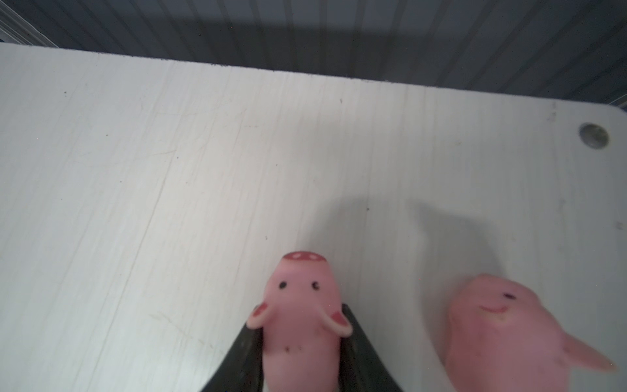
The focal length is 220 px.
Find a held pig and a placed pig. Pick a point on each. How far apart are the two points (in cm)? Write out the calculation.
Held pig: at (302, 305), depth ≈ 7.4 cm
Placed pig: at (502, 326), depth ≈ 7.1 cm
Gap in the image plane ≈ 6.5 cm
Depth gap = 7.4 − 7.1 = 0.3 cm
Distance = √(gap in the image plane² + depth gap²) = √(6.5² + 0.3²) = 6.5 cm
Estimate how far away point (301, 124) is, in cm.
12.7
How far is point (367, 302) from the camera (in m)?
0.098
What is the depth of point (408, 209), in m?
0.108
